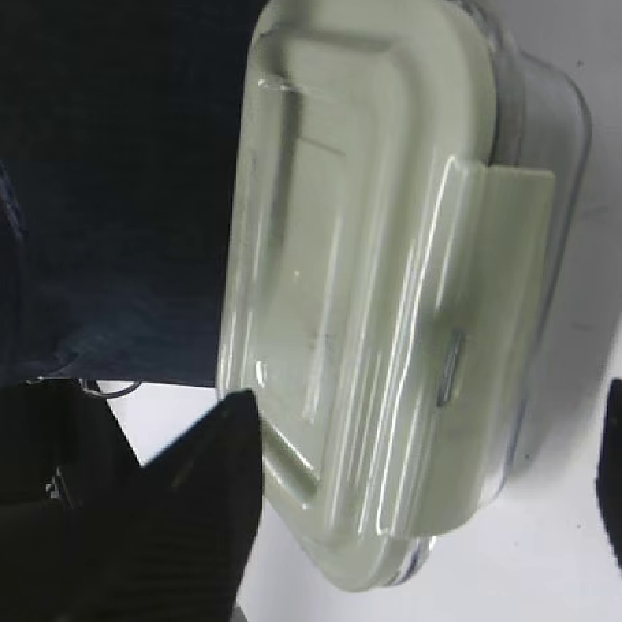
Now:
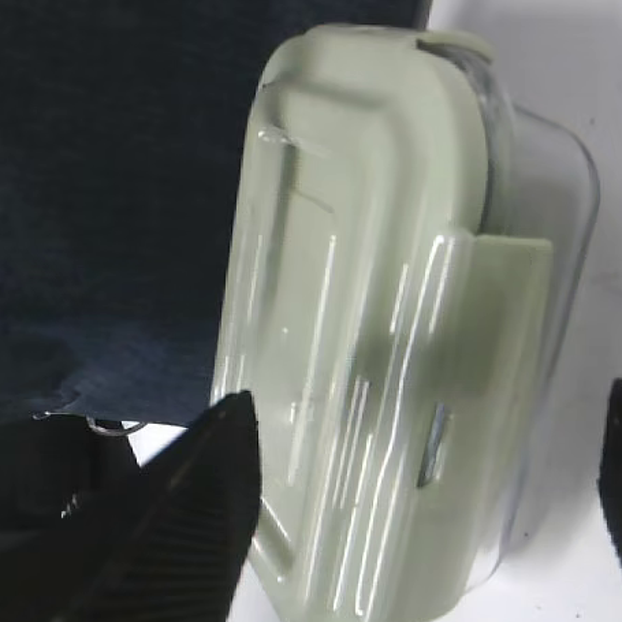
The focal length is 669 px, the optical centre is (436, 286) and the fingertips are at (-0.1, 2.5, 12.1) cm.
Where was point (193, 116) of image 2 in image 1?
[187, 70]
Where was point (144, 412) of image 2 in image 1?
[143, 371]
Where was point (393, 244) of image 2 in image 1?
[408, 180]
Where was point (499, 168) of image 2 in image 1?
[506, 104]
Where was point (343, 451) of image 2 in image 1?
[364, 381]
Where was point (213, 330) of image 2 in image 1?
[219, 282]
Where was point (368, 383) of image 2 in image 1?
[385, 315]
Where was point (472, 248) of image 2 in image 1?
[484, 179]
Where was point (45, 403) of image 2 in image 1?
[41, 367]
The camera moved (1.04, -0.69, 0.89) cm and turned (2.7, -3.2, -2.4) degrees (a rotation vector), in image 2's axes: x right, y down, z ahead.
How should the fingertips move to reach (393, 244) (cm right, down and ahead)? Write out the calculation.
Same point in image 1: (408, 180)
Lens distortion: small
With the camera's turn undone = (408, 180) rotated by (-2.7, 3.2, 2.4) degrees = (449, 212)
Shift in x = 449 - 393 = 56 px
Pixels from centre = 449 - 436 = 13 px
Depth = (focal length * move right - pixels from centre * move ahead) / shift = (669 * 1.04 - 13 * 0.89) / 56 = (695.76 - 11.57) / 56 = 684.19 / 56 = 12.2 cm
Right of the camera = (x - centre x) * depth / focal length = (393 - 436) * 12.2 / 669 = -0.8 cm
Down from the camera = (y - centre y) * depth / focal length = (244 - 286) * 12.2 / 669 = -0.8 cm
From the fingertips = (right, down, depth) - fingertips = (-0.8, -0.8, 12.2) - (-0.1, 2.5, 12.1) = (-0.7, -3.3, 0.1) cm
Between the fingers? no
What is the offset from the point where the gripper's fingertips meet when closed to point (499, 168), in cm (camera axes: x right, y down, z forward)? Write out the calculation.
Same point in image 1: (506, 104)
Lens distortion: small
With the camera's turn undone = (506, 104) rotated by (-2.7, 3.2, 2.4) degrees = (550, 140)
Shift in x = 550 - 499 = 51 px
Pixels from centre = 550 - 436 = 114 px
Depth = (focal length * move right - pixels from centre * move ahead) / shift = (669 * 1.04 - 114 * 0.89) / 51 = (695.76 - 101.46) / 51 = 594.3 / 51 = 11.7 cm
Right of the camera = (x - centre x) * depth / focal length = (499 - 436) * 11.7 / 669 = 1.1 cm
Down from the camera = (y - centre y) * depth / focal length = (168 - 286) * 11.7 / 669 = -2.1 cm
From the fingertips = (right, down, depth) - fingertips = (1.1, -2.1, 11.7) - (-0.1, 2.5, 12.1) = (1.2, -4.6, -0.4) cm
Between the fingers? no
